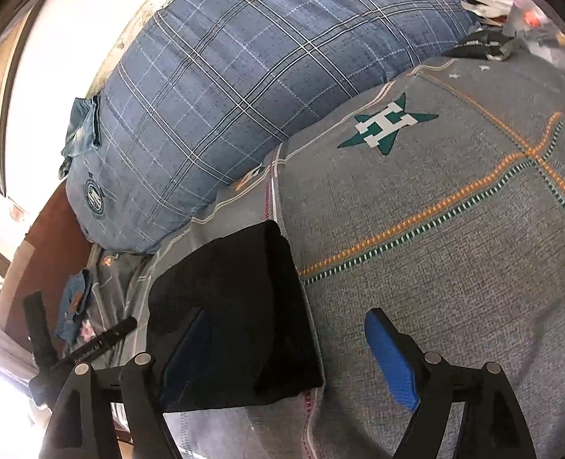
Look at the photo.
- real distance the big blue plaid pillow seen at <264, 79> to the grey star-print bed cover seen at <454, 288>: 40.2 cm
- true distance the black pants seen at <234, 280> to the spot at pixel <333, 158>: 16.0 cm
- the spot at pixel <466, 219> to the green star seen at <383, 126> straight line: 13.9 cm
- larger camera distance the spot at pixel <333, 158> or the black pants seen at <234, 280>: the spot at pixel <333, 158>
